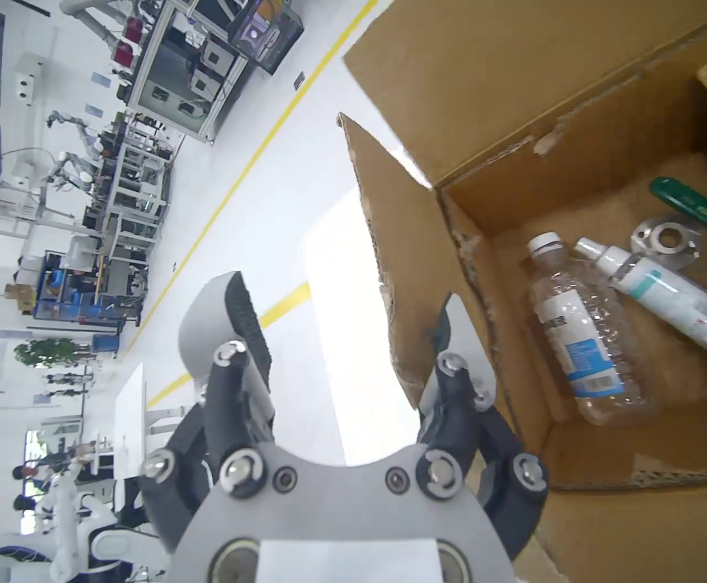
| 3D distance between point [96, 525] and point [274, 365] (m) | 1.22 |
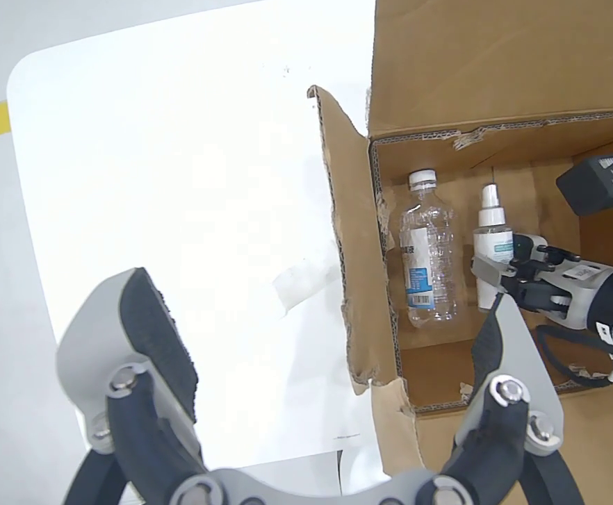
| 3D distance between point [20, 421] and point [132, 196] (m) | 1.15 |
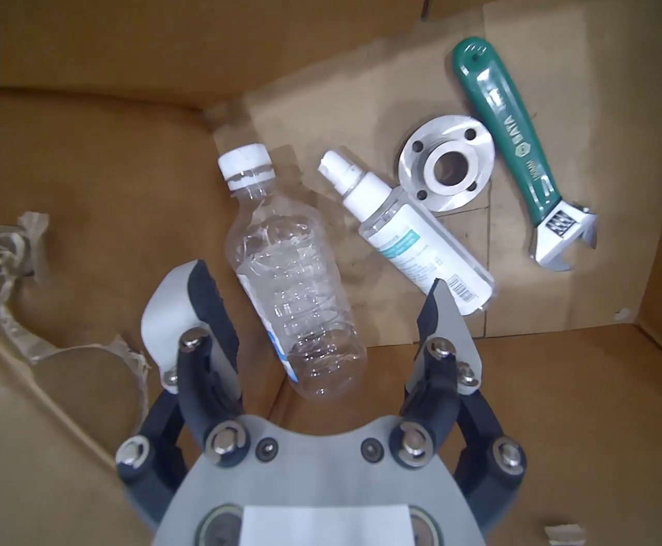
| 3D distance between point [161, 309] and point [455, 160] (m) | 0.17 |
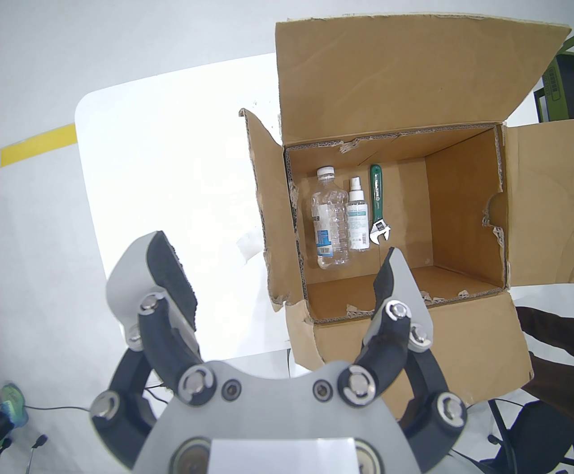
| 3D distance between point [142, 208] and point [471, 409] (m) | 1.92 |
